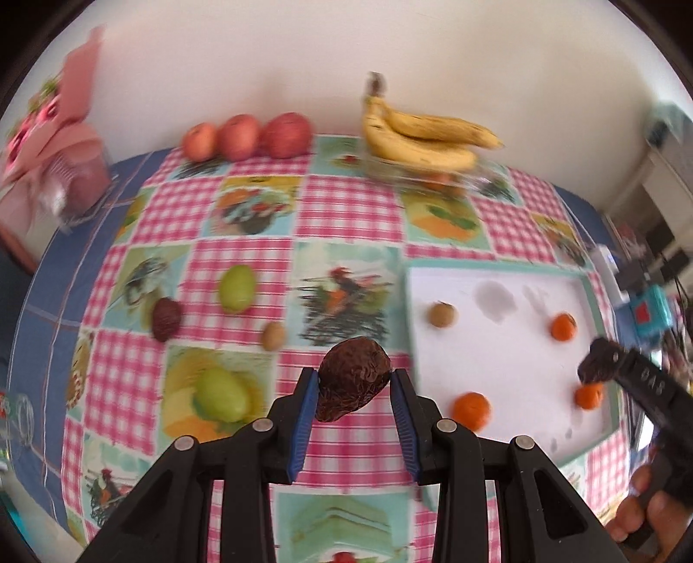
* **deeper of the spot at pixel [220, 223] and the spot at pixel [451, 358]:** The spot at pixel [220, 223].
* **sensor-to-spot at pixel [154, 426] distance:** 18cm.
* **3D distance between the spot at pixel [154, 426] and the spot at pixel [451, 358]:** 30cm.
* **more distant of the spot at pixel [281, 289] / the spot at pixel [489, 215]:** The spot at pixel [489, 215].
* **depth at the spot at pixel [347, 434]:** 21cm.
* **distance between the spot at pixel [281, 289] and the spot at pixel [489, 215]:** 30cm.
